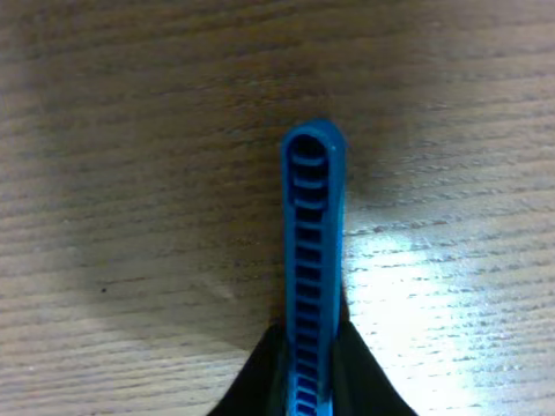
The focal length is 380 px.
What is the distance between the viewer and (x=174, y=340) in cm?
9.6

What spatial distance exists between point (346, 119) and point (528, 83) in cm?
3.6

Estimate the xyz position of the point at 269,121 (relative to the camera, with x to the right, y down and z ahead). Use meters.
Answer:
(-0.001, -0.017, 0.074)

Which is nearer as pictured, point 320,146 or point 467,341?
point 320,146

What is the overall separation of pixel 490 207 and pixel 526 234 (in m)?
0.012

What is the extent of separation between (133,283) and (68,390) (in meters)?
0.041

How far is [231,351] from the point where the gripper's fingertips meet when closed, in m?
0.017

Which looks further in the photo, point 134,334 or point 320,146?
point 134,334

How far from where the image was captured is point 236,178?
0.079 meters

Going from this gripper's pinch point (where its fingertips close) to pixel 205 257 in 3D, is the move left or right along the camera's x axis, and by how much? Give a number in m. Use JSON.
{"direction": "left", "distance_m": 0.021}

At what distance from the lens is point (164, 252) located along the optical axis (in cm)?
8.7

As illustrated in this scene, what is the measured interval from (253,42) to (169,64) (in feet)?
0.054

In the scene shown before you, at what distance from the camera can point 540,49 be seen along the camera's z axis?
2.66 inches

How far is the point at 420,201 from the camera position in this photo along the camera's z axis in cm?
8.0

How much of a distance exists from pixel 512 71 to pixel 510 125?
0.035 ft

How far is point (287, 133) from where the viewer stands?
2.77 inches

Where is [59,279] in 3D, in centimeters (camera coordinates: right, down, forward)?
(-5.1, 1.7, 9.0)

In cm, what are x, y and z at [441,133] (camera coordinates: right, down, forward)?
(3.3, -1.5, 7.4)

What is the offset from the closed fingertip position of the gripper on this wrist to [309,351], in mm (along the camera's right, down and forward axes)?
(2, 0, -7)

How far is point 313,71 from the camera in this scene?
0.071 m

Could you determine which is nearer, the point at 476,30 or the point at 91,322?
the point at 476,30

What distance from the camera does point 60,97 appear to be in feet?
0.243

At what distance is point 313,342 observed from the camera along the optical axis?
85 millimetres
